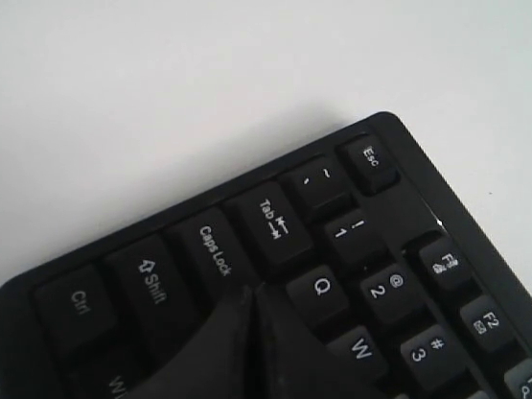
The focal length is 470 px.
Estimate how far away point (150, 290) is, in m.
0.126
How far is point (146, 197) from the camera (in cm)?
15.5
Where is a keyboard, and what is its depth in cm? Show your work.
Pixel: (350, 222)
Endpoints: (3, 286), (521, 286)
Span in pixels = 521 - 3 = 518 px
True span ~ 14.4 cm
Distance from the camera = focal length * true span / span in pixels = 470 * 14.4 / 518 = 13.1 cm
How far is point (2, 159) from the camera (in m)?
0.154
